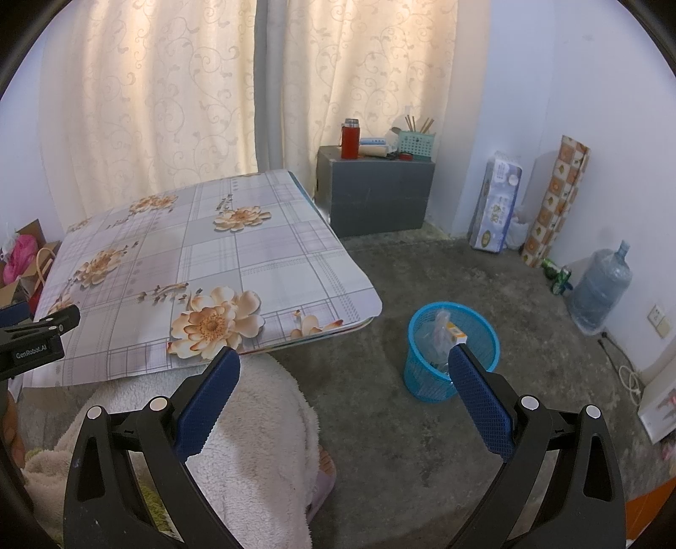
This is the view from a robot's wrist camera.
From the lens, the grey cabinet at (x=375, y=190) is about 113.0 centimeters away.
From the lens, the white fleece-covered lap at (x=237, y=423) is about 17.5 centimeters away.
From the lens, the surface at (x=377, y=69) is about 100.1 centimeters away.
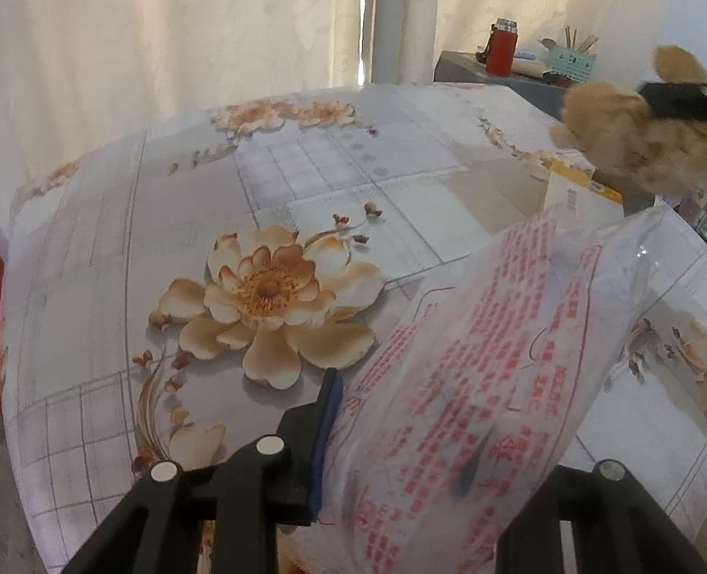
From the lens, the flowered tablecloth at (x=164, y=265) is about 21.7 centimeters away.
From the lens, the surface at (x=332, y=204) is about 26.0 centimeters away.
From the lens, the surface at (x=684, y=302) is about 19.9 centimeters away.
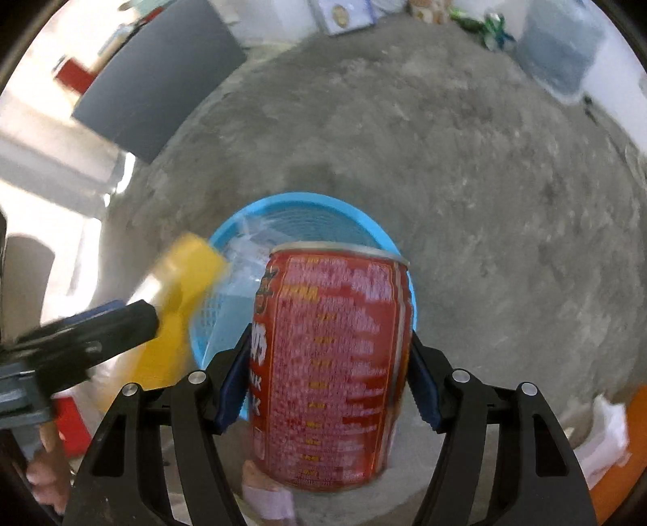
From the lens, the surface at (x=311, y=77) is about 50.9 centimeters away.
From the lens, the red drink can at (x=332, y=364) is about 7.2 centimeters away.
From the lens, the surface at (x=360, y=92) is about 46.0 centimeters away.
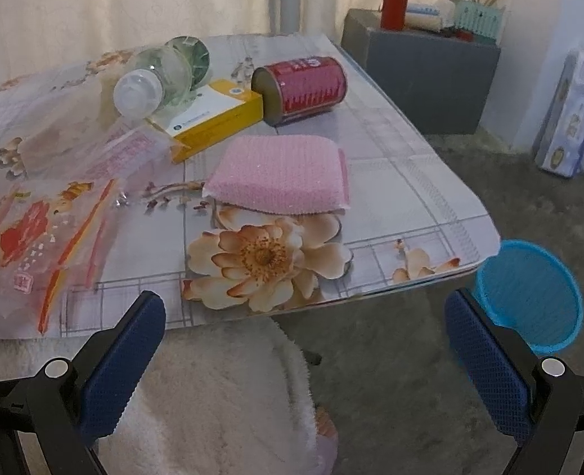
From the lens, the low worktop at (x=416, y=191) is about 29.1 centimeters away.
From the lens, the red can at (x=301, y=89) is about 31.8 centimeters away.
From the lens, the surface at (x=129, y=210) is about 26.7 centimeters away.
